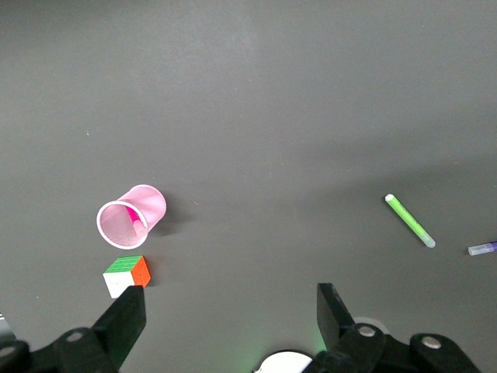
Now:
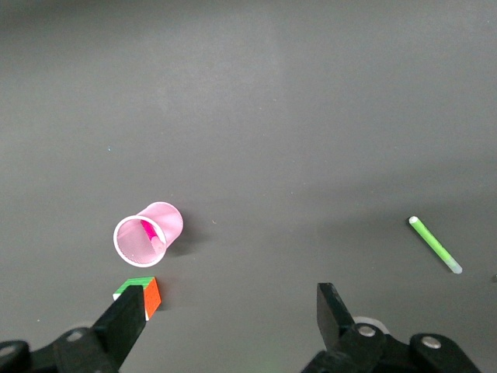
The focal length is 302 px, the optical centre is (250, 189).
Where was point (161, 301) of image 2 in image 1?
[150, 278]
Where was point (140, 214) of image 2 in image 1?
[122, 199]
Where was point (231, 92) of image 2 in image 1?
[205, 72]
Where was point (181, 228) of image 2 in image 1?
[164, 209]
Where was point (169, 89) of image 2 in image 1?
[143, 71]
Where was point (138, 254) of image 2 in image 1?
[122, 237]
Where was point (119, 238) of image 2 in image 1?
[103, 222]
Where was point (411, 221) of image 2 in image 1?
[387, 198]
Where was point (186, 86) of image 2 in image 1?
[160, 68]
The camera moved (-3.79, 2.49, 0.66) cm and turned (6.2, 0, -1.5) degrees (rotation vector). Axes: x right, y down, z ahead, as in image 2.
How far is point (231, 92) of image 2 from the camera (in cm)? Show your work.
In image 1: (205, 72)
Lens distortion: small
With the camera's turn undone = (205, 72) rotated by (-6.2, 0, 1.5) degrees = (209, 107)
Shift in x = 209 - 231 = -22 px
Pixels from centre = 209 - 250 = -41 px
Depth = (focal length * move right - pixels from centre * move ahead) / shift = (302 * (-3.79) - (-41) * 0.66) / (-22) = (-1144.58 - (-27.06)) / (-22) = -1117.52 / (-22) = 50.8 cm
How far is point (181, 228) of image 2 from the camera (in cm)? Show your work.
In image 1: (164, 209)
Lens distortion: small
With the camera's turn undone = (164, 209) rotated by (-6.2, 0, 1.5) degrees = (162, 240)
Shift in x = 162 - 181 = -19 px
Pixels from centre = 162 - 250 = -88 px
Depth = (focal length * move right - pixels from centre * move ahead) / shift = (302 * (-3.79) - (-88) * 0.66) / (-19) = (-1144.58 - (-58.08)) / (-19) = -1086.5 / (-19) = 57.2 cm
